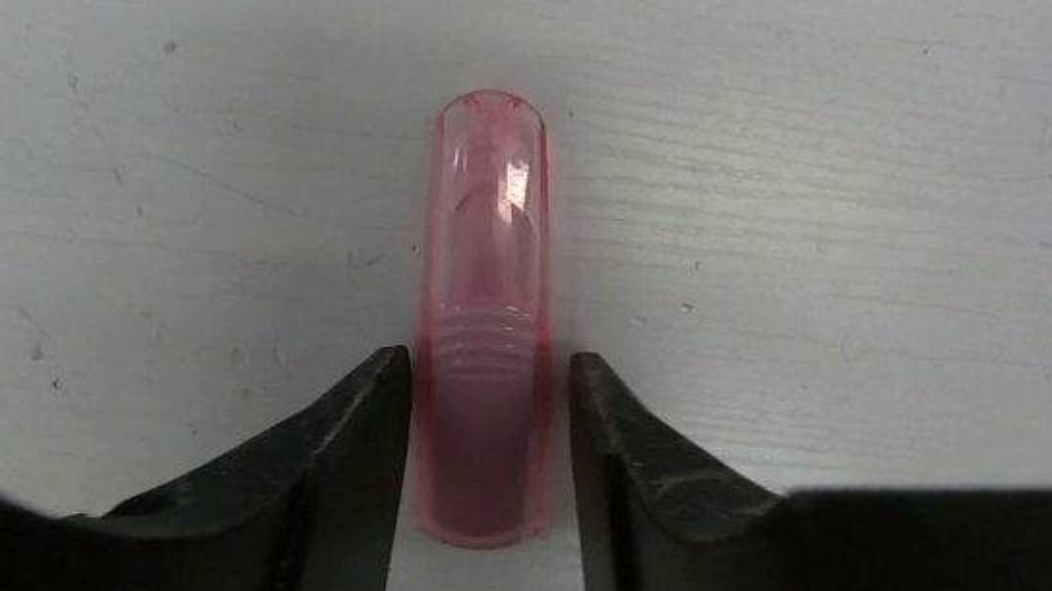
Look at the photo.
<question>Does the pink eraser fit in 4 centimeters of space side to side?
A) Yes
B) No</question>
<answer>A</answer>
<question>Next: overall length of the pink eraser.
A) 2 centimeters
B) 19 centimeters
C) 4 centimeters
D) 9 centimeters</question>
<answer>D</answer>
